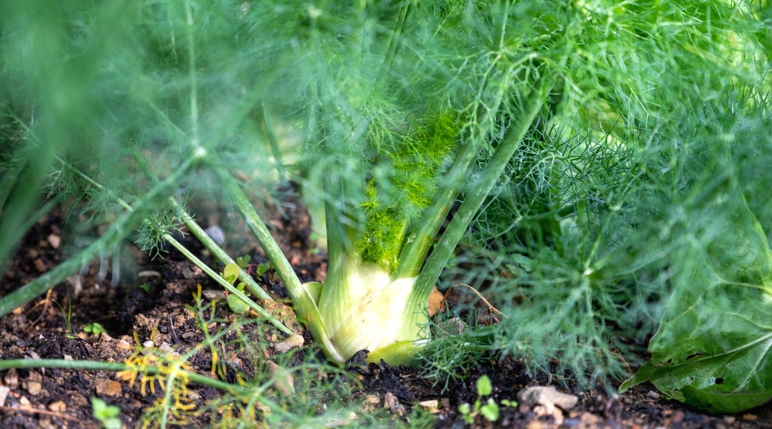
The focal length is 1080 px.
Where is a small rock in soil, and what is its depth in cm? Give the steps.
Position in the image: (547, 397)
Edge pixels: (517, 393), (578, 401)
Span in the image = sqrt((578 - 517)^2 + (401 - 393)^2) = 62 px
Real span ≈ 4.0 cm
Distance = focal length * real span / span in the image = 1080 * 4.0 / 62 = 69.7 cm
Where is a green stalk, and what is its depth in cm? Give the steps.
Position in the image: (478, 196)
Edge pixels: (410, 305), (547, 78)
Span in the image = sqrt((547 - 410)^2 + (305 - 78)^2) = 265 px
Real span ≈ 18.9 cm
Distance = focal length * real span / span in the image = 1080 * 18.9 / 265 = 77.0 cm
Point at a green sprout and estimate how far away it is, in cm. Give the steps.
Position in the image: (482, 406)
Edge pixels: (463, 419), (493, 392)
Span in the image = sqrt((493 - 463)^2 + (419 - 392)^2) = 40 px
Real span ≈ 2.6 cm
Distance = focal length * real span / span in the image = 1080 * 2.6 / 40 = 70.2 cm
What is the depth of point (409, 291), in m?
0.816
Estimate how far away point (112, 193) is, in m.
0.812
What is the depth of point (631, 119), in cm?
81.4
